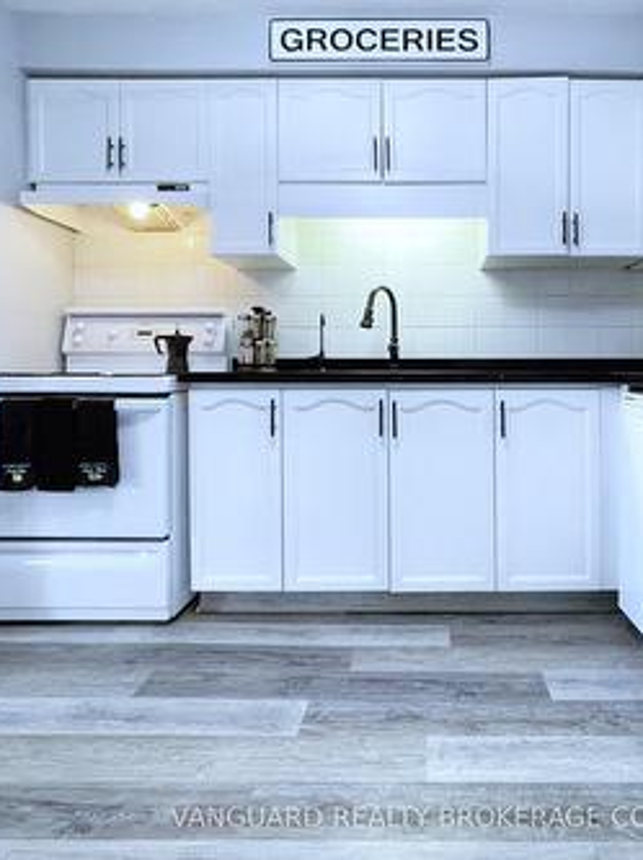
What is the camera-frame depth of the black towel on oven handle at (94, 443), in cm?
277.9
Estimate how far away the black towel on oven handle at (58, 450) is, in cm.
276.4
